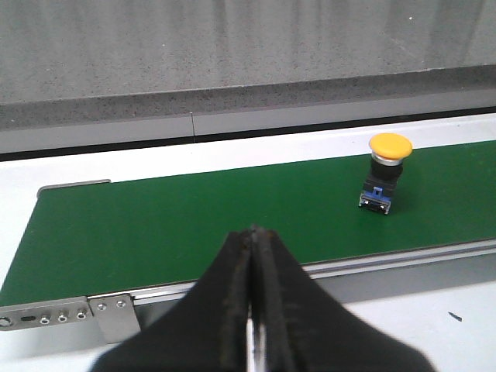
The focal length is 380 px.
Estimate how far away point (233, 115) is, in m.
0.603
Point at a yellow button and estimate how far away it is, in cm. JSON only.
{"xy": [388, 145], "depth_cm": 35.3}
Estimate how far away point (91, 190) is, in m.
0.424
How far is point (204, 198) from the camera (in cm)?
40.9
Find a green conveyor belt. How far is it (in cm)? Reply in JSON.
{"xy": [104, 238], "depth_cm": 36.8}
